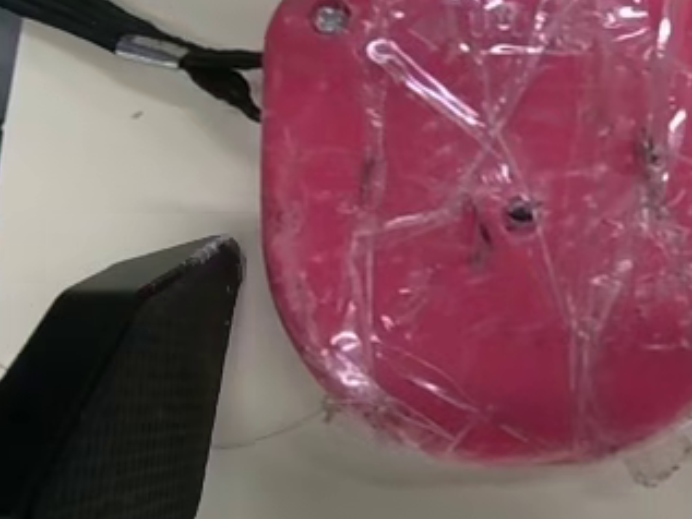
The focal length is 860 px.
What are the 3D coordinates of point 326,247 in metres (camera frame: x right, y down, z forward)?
(-0.002, -0.001, 0.091)

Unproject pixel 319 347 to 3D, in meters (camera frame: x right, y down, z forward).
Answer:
(-0.003, 0.009, 0.092)

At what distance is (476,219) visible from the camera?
0.089 m

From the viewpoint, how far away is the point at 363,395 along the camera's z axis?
9.1cm

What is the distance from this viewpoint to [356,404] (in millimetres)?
92

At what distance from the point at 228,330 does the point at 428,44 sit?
0.137ft

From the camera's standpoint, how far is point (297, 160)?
9.2 centimetres

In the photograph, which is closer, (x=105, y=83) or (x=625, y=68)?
(x=625, y=68)

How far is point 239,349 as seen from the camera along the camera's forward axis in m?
0.111

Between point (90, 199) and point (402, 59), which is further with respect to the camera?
point (90, 199)

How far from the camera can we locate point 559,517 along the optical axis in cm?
10.9

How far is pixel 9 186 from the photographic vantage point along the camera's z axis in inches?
4.43

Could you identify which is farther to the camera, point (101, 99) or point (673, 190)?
point (101, 99)

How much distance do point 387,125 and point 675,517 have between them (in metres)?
0.063

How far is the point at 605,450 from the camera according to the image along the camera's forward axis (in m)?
0.090

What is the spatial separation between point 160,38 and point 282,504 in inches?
2.36

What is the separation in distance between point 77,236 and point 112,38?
0.082 ft

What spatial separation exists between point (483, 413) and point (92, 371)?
40 millimetres

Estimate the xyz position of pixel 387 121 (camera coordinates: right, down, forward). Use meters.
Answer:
(0.004, -0.015, 0.090)

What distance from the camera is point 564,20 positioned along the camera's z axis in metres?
0.088
